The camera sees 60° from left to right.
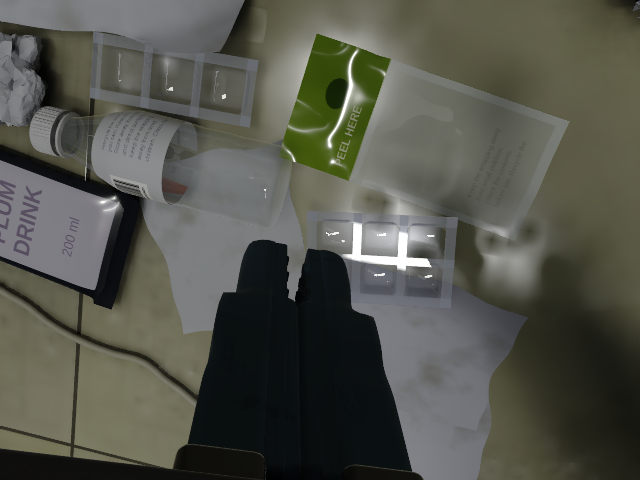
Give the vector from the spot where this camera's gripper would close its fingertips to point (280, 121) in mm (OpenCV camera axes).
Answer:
(-18, -93, 220)

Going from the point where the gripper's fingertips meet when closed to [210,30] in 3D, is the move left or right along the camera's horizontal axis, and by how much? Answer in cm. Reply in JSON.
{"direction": "left", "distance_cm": 5.8}

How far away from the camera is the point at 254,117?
0.375 m

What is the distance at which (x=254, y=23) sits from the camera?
0.360 m

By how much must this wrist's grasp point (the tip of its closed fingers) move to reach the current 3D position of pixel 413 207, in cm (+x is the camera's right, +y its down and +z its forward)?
(7.2, -3.6, 22.2)

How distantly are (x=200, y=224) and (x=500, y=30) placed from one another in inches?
9.27

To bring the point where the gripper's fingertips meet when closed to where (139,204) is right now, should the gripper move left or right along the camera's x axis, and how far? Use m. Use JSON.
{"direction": "left", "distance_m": 0.118}

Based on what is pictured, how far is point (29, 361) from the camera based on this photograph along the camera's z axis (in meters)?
0.451

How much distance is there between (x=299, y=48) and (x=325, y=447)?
1.036 feet

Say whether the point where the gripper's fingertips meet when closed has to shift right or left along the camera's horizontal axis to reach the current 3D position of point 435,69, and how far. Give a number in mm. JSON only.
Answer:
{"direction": "right", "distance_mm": 82}

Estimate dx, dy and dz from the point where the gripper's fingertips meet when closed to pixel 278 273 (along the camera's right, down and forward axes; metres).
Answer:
(-0.001, -0.006, -0.022)

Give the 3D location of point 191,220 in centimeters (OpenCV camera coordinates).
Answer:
(-9.2, -1.4, 40.0)

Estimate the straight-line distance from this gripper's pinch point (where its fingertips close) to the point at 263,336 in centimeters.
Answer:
4.8

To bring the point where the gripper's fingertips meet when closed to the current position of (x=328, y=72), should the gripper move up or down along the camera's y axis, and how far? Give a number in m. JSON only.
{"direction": "up", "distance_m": 0.121}

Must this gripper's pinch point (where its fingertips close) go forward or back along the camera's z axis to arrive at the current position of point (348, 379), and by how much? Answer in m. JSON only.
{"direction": "back", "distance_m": 0.054}

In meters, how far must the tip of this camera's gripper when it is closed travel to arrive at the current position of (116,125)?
0.238

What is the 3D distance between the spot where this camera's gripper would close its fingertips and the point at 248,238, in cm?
24.8

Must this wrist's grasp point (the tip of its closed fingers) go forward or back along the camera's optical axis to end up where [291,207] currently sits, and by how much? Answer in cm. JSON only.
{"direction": "forward", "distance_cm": 23.4}

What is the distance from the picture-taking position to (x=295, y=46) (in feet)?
1.179

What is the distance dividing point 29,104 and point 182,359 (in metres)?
0.210
